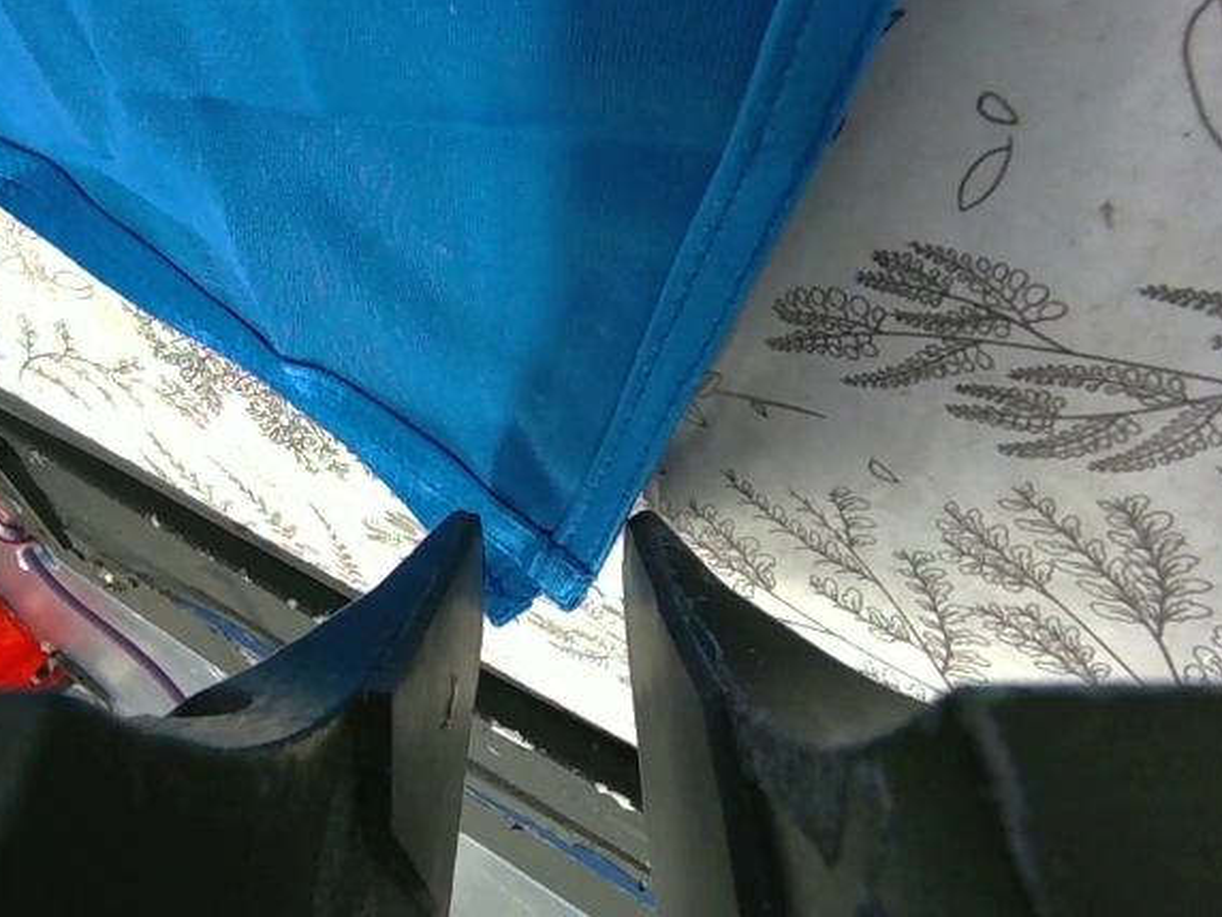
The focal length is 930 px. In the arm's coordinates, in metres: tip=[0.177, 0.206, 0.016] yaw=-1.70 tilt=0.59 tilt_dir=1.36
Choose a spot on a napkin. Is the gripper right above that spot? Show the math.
Napkin: at (349, 150)
Going straight down, the gripper lands at: (562, 516)
Gap right in the picture ≈ -0.039 m
Gap up in the picture ≈ 0.052 m
Picture right, in the arm's axes = (cos(yaw), sin(yaw)) = (cos(-1.70), sin(-1.70)) = (-0.129, -0.992)
Picture up, in the arm's axes = (-sin(yaw), cos(yaw)) = (0.992, -0.129)
Move = gap right · picture right + gap up · picture up = -0.039 · (-0.129, -0.992) + 0.052 · (0.992, -0.129) = (0.057, 0.032) m
New position = tip + move = (0.177, 0.206) + (0.057, 0.032) = (0.234, 0.238) m
Length of the move = √(0.057² + 0.032²) = 0.065 m
Lined up (within 0.02 m)? 0.065 ≥ 0.02, so no
